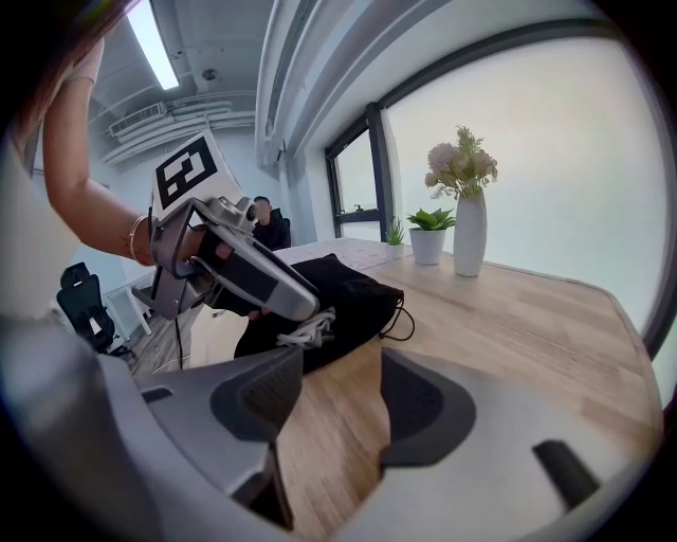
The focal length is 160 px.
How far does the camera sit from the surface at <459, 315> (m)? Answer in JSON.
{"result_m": 0.204}
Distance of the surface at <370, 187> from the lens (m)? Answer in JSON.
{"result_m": 1.351}
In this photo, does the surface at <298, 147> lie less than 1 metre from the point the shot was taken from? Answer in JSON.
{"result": false}
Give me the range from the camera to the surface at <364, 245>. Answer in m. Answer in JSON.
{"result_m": 0.820}
